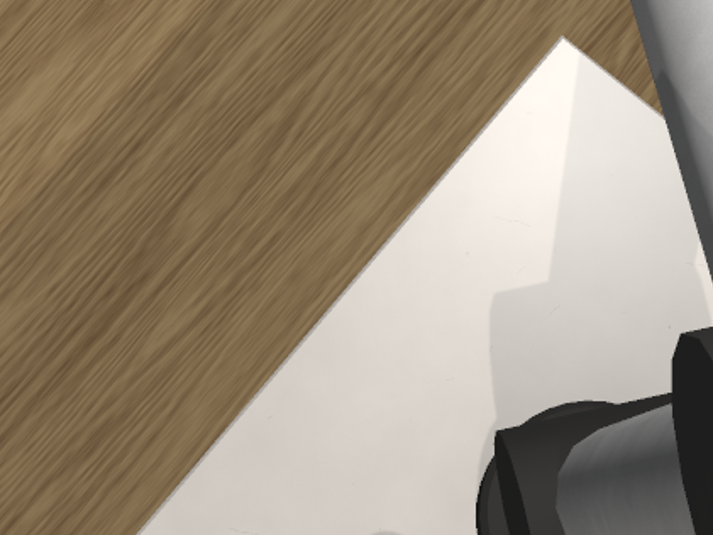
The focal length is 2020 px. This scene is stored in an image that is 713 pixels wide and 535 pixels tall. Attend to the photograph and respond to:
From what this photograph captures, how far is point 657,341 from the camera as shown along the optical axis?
113.1cm

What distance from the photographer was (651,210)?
114.6 centimetres

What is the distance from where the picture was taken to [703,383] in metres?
0.520

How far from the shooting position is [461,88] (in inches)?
82.68

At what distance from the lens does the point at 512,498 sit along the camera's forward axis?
0.996m

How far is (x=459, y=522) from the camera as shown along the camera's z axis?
1.109 meters

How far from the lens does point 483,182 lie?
45.17 inches

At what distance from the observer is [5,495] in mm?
2008

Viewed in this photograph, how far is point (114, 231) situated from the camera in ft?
6.766
